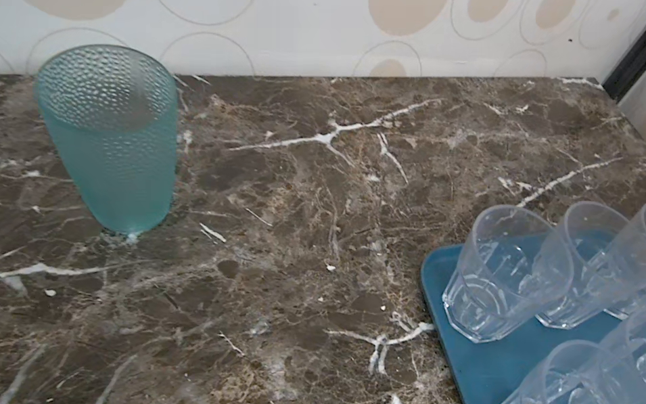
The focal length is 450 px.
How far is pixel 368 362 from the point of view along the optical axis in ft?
1.172

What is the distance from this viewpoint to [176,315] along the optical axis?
0.354 metres

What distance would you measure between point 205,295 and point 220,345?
0.134 feet

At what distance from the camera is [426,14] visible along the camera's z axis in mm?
561

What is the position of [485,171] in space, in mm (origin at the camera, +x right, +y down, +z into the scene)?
(193, -33, 521)

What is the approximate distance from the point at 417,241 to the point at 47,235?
308 mm

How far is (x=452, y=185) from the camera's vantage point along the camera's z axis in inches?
19.51

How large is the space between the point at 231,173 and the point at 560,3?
0.487 m

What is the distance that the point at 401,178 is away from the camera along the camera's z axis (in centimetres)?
48.5

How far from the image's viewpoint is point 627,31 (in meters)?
0.669

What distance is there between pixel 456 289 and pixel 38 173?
1.161ft

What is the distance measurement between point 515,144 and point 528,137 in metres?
0.030

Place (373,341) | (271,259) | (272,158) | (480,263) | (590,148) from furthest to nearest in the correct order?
1. (590,148)
2. (272,158)
3. (271,259)
4. (373,341)
5. (480,263)

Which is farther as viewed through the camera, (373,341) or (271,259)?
(271,259)

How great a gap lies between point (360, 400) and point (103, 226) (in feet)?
0.787

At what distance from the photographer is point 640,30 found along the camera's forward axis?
0.672 m

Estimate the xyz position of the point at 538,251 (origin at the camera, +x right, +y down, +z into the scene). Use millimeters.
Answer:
(182, 39, 362)

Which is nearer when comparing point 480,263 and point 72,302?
point 480,263

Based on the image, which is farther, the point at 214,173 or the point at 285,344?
the point at 214,173

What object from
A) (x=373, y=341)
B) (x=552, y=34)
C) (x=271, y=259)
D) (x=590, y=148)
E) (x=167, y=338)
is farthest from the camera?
(x=552, y=34)

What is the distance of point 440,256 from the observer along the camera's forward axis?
0.421 meters

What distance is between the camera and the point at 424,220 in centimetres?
45.7

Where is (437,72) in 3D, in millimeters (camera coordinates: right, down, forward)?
(162, -166, 631)
